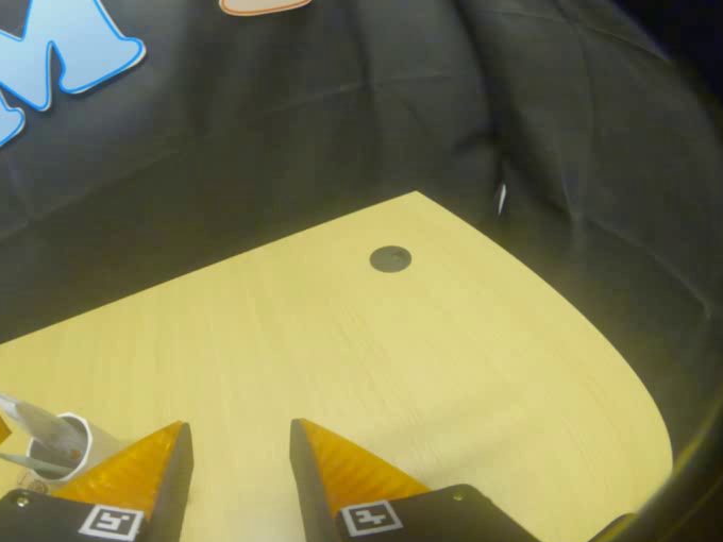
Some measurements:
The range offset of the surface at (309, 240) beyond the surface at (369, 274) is 8.9cm.
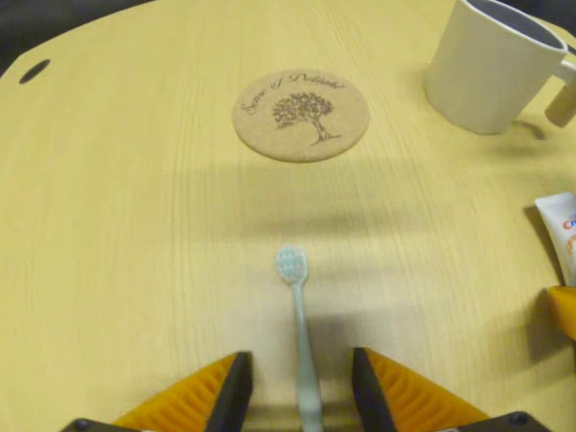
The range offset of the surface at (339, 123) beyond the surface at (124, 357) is 6.3cm.
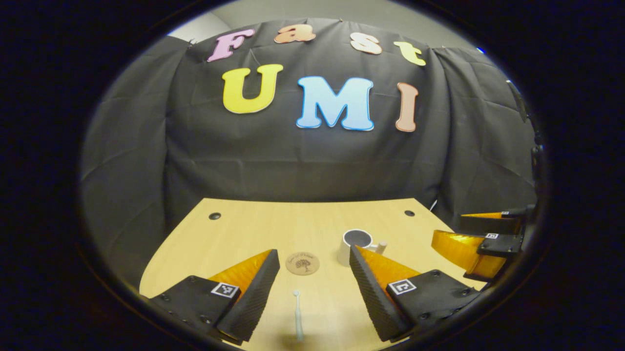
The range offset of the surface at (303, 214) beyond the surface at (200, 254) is 31.4cm.
